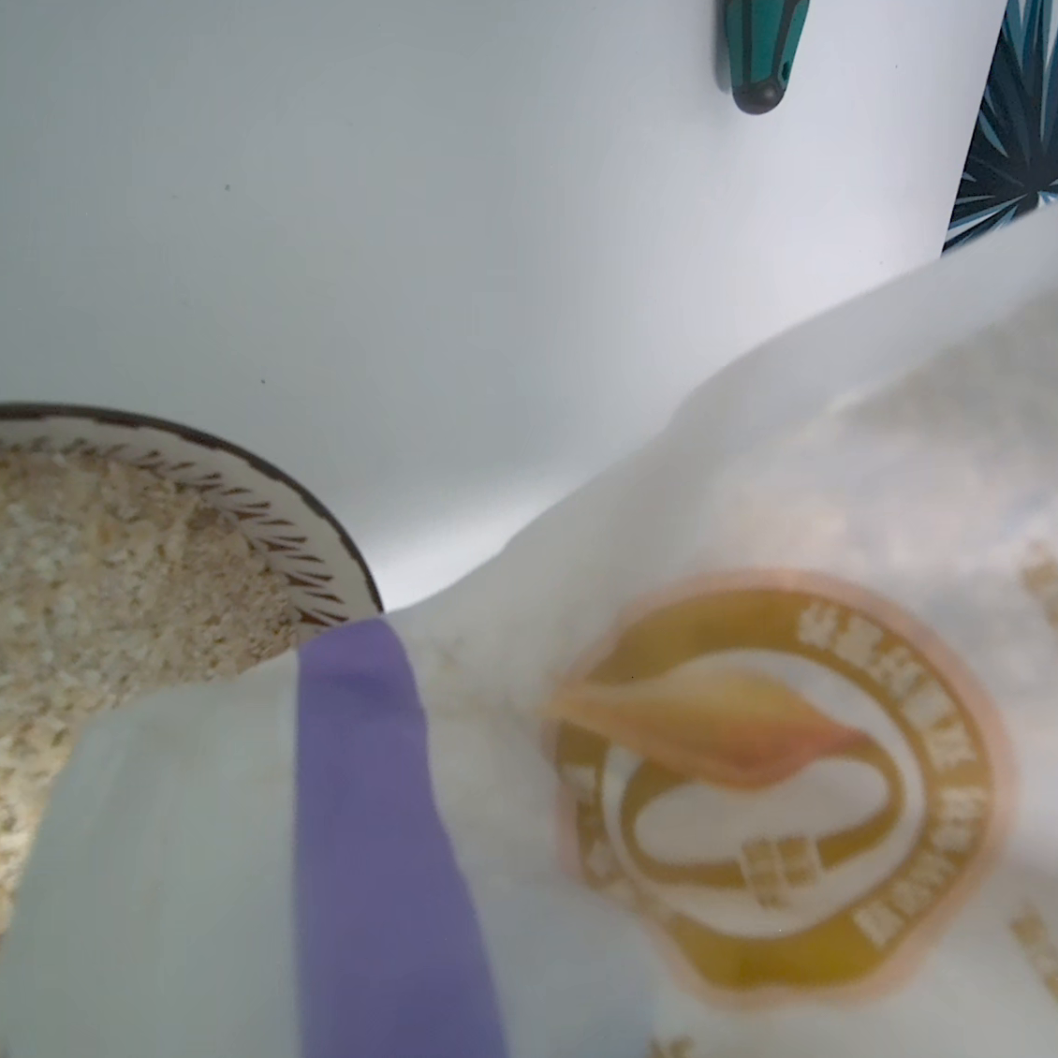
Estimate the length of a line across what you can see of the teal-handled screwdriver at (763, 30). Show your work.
Real size ≈ 2.8 cm
Opposite edges: (724, 30), (801, 30)
Apparent size = 801 − 724 = 77 px
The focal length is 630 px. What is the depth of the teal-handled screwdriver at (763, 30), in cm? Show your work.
Depth = focal length × real size / apparent size = 630 × 2.8 / 77 = 22.9 cm
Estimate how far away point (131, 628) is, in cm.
10.9
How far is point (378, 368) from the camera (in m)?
0.178
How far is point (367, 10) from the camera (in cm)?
15.2
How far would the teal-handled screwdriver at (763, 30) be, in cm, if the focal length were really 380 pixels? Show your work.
Depth = focal length × real size / apparent size = 380 × 2.8 / 77 = 13.8 cm
